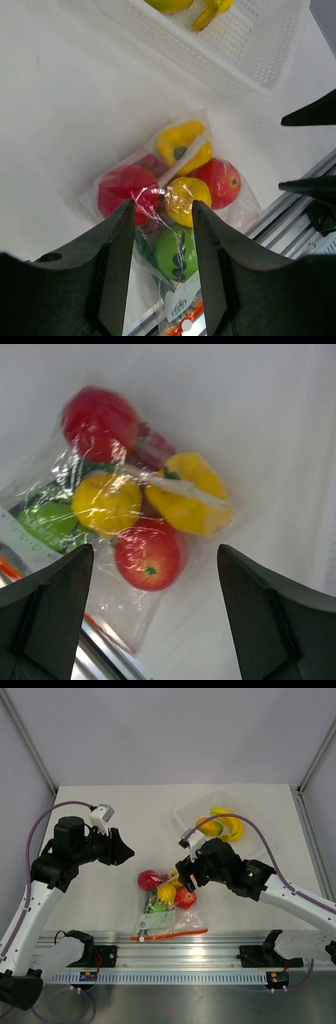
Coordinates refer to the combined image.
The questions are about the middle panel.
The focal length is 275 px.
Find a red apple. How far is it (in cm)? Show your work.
Pixel: (149, 554)
Endpoints: (127, 582), (172, 528)
Apparent size = sqrt((172 - 127)^2 + (582 - 528)^2) = 70 px
Actual size ≈ 7.1 cm
Depth = focal length * actual size / apparent size = 275 * 7.1 / 70 = 27.9 cm
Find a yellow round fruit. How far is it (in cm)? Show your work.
Pixel: (105, 503)
Endpoints: (79, 484), (137, 519)
Apparent size = sqrt((137 - 79)^2 + (519 - 484)^2) = 68 px
Actual size ≈ 6.5 cm
Depth = focal length * actual size / apparent size = 275 * 6.5 / 68 = 26.3 cm
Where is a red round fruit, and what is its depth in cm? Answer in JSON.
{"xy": [102, 421], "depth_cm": 25.2}
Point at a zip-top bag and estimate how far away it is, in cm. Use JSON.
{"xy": [130, 613], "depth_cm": 33.6}
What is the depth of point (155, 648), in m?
0.33
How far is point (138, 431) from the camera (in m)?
0.28
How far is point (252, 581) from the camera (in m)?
0.10
